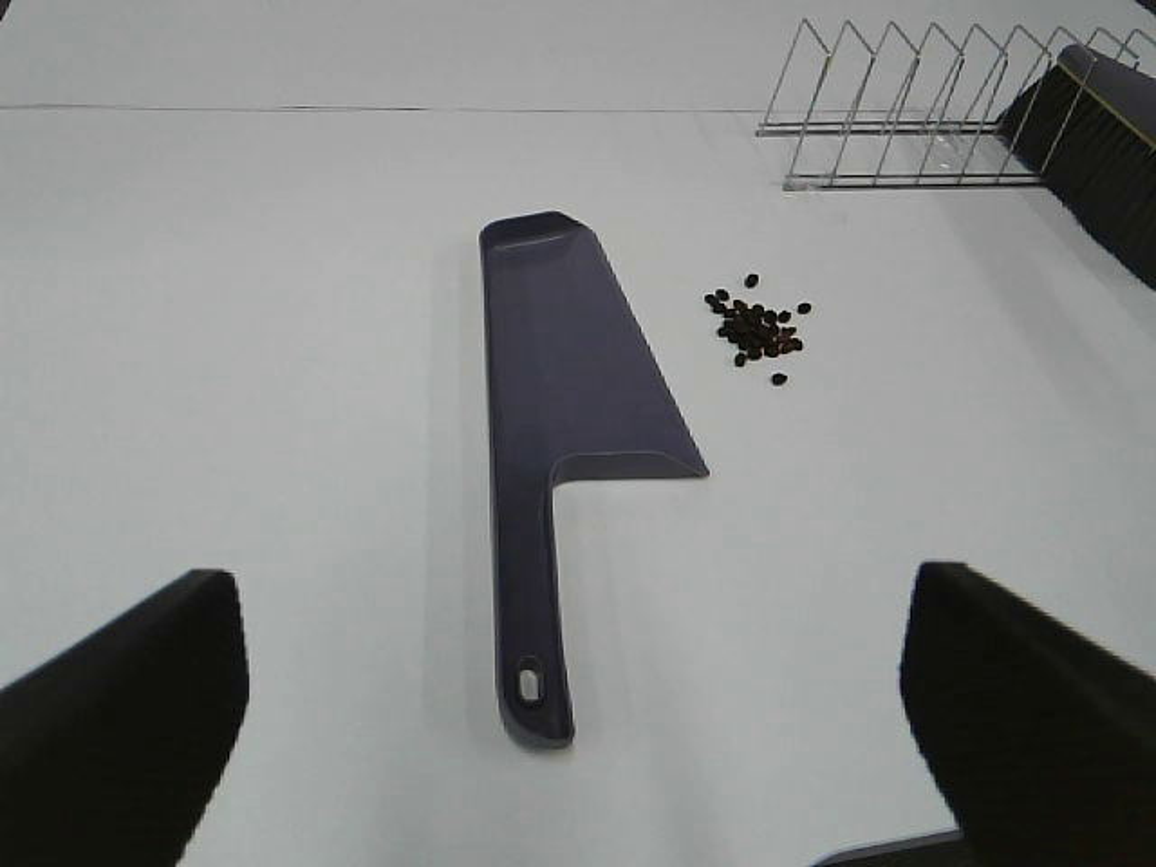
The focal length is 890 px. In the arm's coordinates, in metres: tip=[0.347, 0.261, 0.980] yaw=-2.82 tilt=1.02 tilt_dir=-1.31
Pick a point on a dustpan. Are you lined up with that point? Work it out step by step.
Dustpan: pixel (562, 400)
Going straight down, the gripper lands: below the picture
Offset right in the picture ≈ 0.027 m
Offset up in the picture ≈ 0.247 m
Picture right, in the arm's axes = (cos(yaw), sin(yaw)) = (cos(-2.82), sin(-2.82)) = (-0.949, -0.316)
Picture up, in the arm's axes = (-sin(yaw), cos(yaw)) = (0.316, -0.949)
Move = offset right × picture right + offset up × picture up = 0.027 × (-0.949, -0.316) + 0.247 × (0.316, -0.949) = (0.052, -0.243) m
Goal = tip + move = (0.347, 0.261) + (0.052, -0.243) = (0.399, 0.018) m
Distance to move = √(0.052² + (-0.243)²) = 0.249 m
Lined up (within 0.02 m)? 0.249 ≥ 0.02, so no
